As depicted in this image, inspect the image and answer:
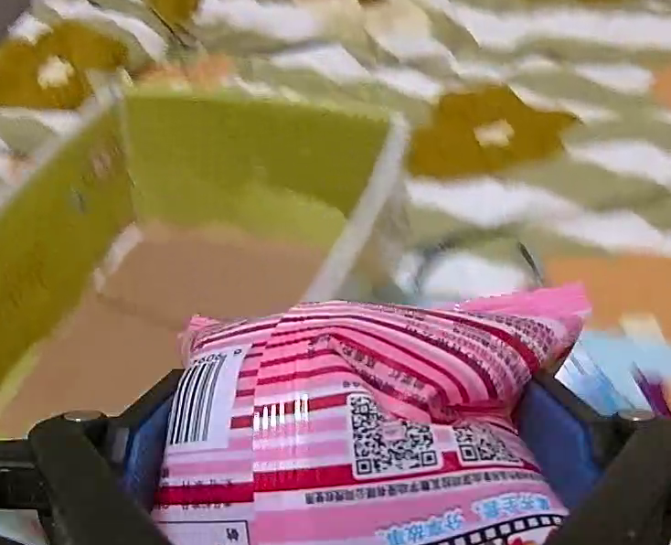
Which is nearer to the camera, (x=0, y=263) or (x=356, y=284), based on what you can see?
(x=356, y=284)

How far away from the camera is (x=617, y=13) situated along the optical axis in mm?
1066

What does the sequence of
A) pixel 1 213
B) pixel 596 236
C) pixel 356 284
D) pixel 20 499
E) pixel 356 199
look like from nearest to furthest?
pixel 20 499 < pixel 356 284 < pixel 1 213 < pixel 356 199 < pixel 596 236

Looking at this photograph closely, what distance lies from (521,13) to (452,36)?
0.141 meters

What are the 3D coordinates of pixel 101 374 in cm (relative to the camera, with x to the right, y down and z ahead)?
(-17.1, 7.6, 47.6)

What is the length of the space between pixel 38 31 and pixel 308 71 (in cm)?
56.9

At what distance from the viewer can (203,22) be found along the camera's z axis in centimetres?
121.7

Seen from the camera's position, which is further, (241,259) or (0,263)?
(241,259)

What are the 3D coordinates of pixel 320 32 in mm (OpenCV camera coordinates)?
(-28, -422, 1150)

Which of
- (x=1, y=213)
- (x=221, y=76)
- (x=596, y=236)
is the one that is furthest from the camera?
(x=221, y=76)

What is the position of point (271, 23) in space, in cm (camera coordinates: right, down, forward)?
(-11.7, -44.8, 117.1)

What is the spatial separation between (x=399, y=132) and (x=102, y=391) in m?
0.276

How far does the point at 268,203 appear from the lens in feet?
1.773

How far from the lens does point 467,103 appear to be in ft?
3.227

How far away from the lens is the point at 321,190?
51.5cm

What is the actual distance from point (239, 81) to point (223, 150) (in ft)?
2.100

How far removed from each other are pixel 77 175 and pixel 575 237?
55.3cm

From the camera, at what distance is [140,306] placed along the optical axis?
1.701ft

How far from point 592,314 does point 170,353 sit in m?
0.436

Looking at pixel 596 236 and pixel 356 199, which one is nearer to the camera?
pixel 356 199

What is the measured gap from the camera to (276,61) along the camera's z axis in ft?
3.778

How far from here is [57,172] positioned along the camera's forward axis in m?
0.482

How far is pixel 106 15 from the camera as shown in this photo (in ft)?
4.037
